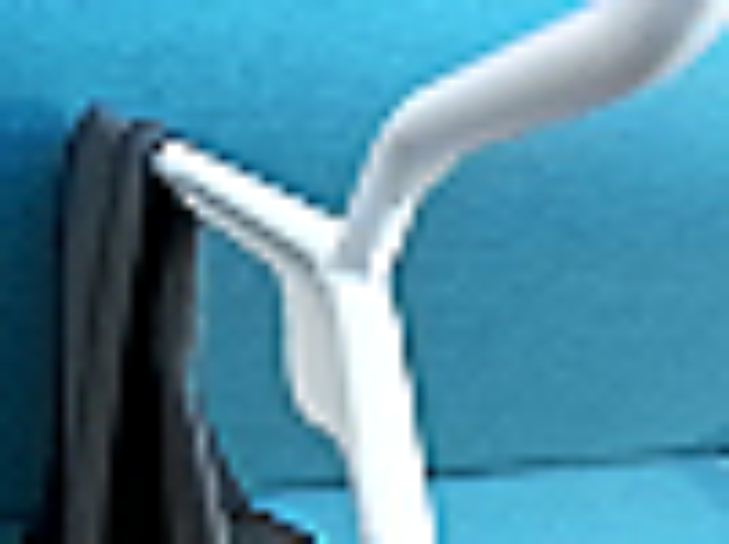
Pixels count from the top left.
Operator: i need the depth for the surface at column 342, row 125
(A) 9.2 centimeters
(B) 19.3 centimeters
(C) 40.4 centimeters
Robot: C
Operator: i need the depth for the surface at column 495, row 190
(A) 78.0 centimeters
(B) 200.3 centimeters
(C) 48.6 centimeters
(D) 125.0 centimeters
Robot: C
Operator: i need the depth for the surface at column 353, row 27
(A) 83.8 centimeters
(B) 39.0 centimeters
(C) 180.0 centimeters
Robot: B
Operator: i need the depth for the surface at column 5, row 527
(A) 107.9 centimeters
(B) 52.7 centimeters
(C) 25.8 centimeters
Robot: B
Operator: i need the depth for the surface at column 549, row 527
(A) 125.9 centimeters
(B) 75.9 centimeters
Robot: B
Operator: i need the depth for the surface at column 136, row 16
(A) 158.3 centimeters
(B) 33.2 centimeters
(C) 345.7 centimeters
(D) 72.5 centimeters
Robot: B
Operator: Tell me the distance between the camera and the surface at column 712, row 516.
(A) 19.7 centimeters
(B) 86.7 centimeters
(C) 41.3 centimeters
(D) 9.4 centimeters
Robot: B
